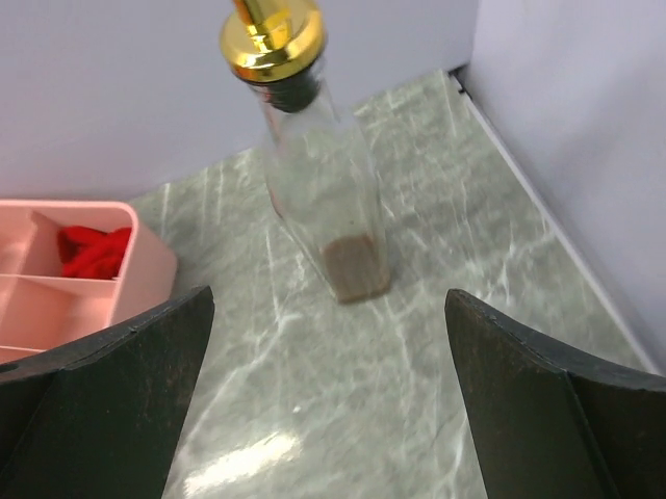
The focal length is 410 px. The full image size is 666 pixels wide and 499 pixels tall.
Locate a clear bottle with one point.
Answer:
[323, 198]

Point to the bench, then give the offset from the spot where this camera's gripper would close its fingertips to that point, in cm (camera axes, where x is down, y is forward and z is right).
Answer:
(437, 312), offset (3.7, 19.9, 8.7)

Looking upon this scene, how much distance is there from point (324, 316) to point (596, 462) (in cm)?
30.7

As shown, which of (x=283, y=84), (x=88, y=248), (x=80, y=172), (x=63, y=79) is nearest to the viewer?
(x=283, y=84)

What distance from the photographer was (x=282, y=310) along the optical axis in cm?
37.0

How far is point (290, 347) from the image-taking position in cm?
35.6

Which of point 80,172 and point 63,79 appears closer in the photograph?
point 63,79

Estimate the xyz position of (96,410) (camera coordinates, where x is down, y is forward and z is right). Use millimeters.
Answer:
(33, 82, -50)

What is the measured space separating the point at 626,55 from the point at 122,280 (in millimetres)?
379

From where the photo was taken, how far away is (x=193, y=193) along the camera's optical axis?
0.433 metres

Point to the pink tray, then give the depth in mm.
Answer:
(146, 270), 343 mm

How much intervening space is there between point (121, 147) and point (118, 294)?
16.2 centimetres

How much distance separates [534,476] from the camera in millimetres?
79

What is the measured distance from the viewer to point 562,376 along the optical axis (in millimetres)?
71

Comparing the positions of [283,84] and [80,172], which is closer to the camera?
[283,84]

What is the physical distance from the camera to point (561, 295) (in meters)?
0.338

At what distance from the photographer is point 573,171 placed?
34.7cm

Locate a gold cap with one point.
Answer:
(273,40)

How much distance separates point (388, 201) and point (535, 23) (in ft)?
0.613

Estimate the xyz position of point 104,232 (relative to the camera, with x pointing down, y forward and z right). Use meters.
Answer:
(-0.014, 0.382, -0.223)

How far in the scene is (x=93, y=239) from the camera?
14.84 inches
